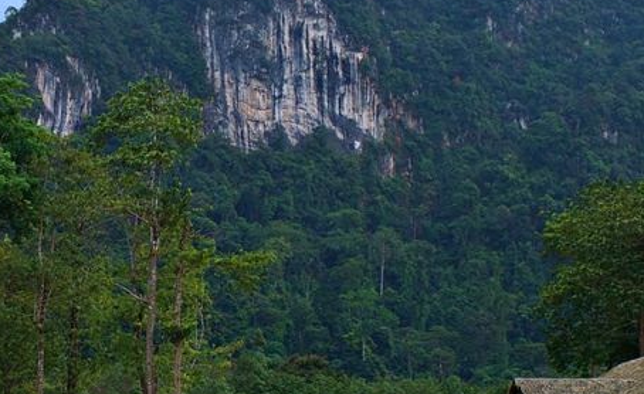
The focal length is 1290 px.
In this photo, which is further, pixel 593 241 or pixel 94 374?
pixel 593 241

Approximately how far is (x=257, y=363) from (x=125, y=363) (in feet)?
131

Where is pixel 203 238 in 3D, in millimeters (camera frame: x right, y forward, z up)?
(-2806, 30497, -993)

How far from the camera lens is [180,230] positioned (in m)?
28.9

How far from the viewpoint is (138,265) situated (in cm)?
2929

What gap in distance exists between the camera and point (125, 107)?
28672 millimetres

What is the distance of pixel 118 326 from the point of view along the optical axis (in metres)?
31.6

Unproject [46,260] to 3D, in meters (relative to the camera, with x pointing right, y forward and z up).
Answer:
(-6.50, 30.04, -1.49)

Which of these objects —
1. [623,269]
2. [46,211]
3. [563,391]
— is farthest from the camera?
[623,269]

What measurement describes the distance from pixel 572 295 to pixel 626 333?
2.03m

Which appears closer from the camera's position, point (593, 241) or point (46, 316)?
point (46, 316)

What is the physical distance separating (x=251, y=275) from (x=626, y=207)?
56.0ft

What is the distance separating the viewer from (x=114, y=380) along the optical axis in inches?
2315

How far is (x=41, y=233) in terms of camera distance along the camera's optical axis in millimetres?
30833

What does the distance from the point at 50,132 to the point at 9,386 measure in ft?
20.8

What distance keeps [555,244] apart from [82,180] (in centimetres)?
1866

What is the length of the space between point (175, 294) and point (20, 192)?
13.6 feet

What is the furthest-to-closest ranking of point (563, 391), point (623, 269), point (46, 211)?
1. point (623, 269)
2. point (46, 211)
3. point (563, 391)

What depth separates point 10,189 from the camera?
2804 centimetres

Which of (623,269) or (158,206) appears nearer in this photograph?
(158,206)

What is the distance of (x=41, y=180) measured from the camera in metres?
30.9

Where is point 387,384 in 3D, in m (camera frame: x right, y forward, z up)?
(3.41, 68.38, -9.85)

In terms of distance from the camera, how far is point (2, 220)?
29020mm
